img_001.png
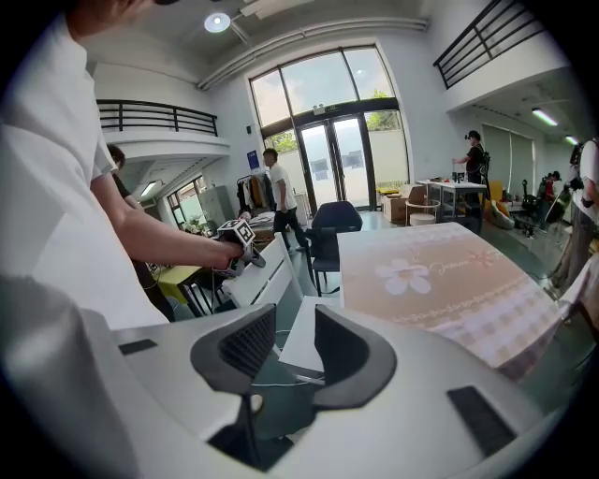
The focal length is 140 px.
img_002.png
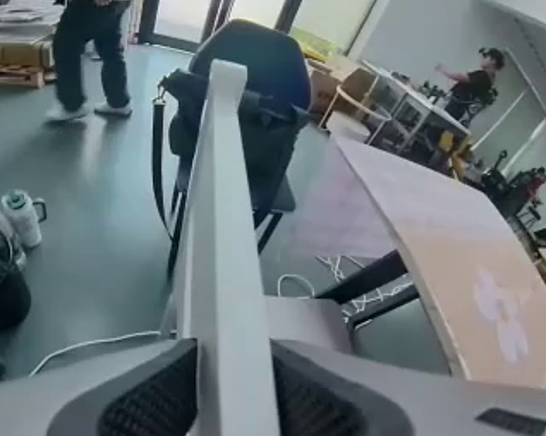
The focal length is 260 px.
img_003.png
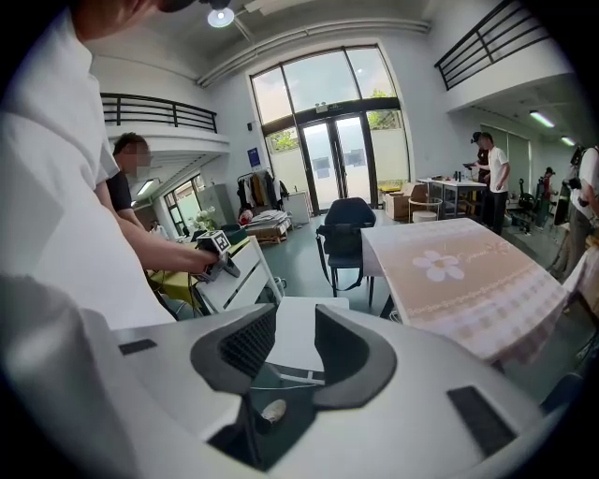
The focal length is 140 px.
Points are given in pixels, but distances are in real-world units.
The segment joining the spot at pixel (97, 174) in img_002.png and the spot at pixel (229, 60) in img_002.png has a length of 0.84 metres.
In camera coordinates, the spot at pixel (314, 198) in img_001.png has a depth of 3.70 metres.
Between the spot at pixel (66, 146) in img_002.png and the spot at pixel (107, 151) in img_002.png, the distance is 0.23 metres.
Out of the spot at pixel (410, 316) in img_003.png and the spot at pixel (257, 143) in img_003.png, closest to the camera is the spot at pixel (410, 316) in img_003.png.
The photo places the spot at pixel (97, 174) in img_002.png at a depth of 1.07 metres.
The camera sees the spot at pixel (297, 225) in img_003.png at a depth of 3.50 metres.
